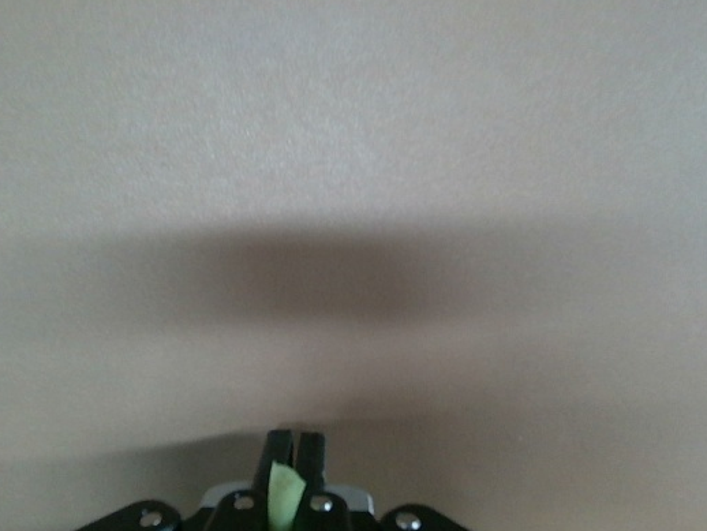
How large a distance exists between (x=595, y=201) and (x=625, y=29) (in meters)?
0.05

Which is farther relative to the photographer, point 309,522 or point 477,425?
point 477,425

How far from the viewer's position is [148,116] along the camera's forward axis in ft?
0.48

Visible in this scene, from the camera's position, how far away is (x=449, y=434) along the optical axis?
165 mm

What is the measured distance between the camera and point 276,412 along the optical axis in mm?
160

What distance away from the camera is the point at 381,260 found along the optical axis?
157mm

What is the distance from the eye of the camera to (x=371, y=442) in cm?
16.3

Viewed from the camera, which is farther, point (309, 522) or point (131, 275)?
point (131, 275)

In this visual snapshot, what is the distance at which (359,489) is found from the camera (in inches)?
6.37

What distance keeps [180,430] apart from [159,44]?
0.371ft

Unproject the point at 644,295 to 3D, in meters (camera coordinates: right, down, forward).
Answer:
(0.089, 0.009, 0.164)

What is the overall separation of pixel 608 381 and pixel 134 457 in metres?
0.15

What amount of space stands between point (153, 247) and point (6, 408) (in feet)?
0.22

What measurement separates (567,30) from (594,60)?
0.46 inches

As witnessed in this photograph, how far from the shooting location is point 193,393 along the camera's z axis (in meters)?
0.16

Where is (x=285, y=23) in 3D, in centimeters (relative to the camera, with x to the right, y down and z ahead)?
(-1.9, -6.7, 14.7)

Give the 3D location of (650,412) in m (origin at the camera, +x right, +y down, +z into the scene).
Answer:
(0.094, 0.047, 0.169)

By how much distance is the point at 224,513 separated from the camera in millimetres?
113

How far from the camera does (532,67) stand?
0.15m
